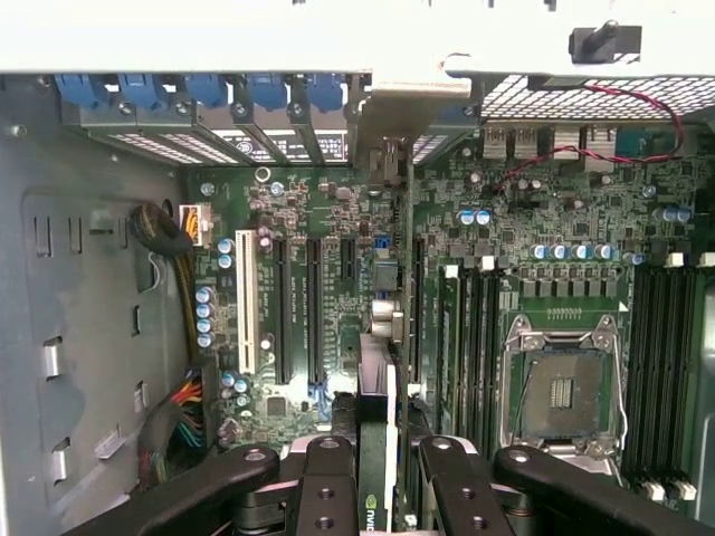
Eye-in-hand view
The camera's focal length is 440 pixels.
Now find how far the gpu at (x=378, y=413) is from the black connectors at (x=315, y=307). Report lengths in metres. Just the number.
0.15
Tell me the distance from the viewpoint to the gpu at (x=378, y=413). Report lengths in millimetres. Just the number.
127
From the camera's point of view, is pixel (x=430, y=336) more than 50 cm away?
No.
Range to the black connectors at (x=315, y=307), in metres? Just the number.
0.27
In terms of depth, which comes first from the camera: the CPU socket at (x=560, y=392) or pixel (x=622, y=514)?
pixel (x=622, y=514)
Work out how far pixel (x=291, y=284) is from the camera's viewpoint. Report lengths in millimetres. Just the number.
270
